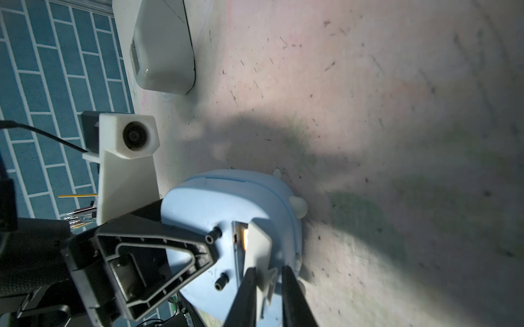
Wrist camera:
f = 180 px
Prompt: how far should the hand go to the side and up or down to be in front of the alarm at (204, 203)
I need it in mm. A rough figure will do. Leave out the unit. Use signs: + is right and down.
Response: (-37, -21)

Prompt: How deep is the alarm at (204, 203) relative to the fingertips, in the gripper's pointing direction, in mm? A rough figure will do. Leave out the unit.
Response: 27

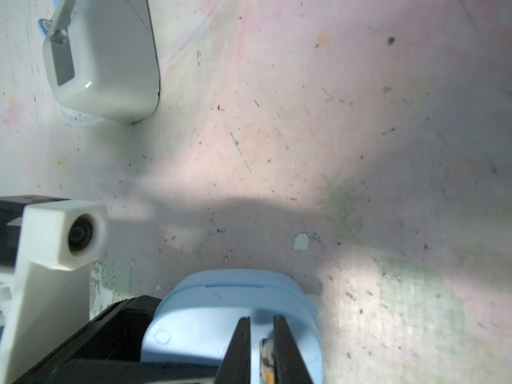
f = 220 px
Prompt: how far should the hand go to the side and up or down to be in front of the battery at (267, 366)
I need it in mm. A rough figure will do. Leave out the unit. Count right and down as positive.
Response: (4, 9)

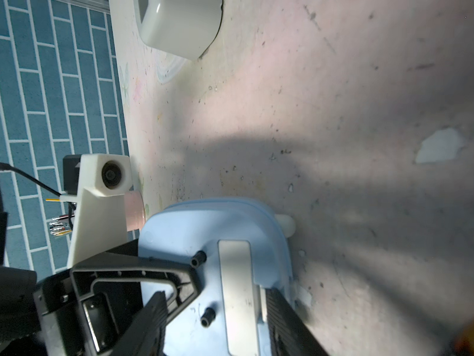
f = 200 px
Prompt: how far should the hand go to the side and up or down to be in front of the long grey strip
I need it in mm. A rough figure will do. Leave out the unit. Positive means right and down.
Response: (12, -2)

